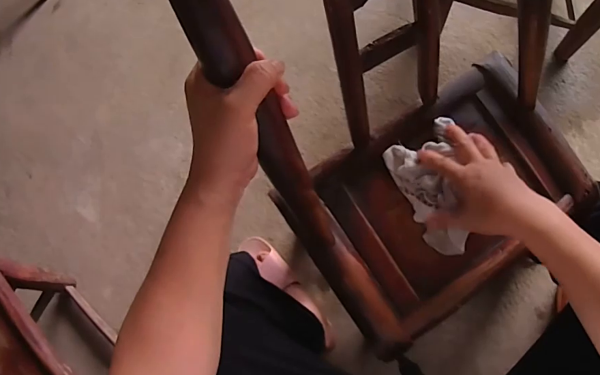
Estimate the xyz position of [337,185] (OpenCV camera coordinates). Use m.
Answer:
(0.046, -0.002, 0.518)

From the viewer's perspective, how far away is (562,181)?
1.556 ft

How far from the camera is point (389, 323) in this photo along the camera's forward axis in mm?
454

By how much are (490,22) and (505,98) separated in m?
0.469

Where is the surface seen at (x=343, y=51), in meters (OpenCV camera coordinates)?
(0.039, -0.129, 0.382)

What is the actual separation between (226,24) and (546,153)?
17.00 inches

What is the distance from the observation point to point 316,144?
86.2 cm

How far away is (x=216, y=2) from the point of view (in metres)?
0.257

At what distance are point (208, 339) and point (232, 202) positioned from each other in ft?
0.360

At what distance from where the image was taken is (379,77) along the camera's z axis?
0.852 meters

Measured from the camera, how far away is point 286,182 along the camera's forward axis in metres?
0.376

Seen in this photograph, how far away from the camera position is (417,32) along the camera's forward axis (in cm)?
40.4

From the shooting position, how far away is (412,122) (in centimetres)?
51.4

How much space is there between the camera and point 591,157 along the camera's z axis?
769 mm

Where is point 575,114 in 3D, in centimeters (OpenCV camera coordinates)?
(62.0, -17.7, 79.7)

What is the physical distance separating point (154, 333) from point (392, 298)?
29.1 centimetres
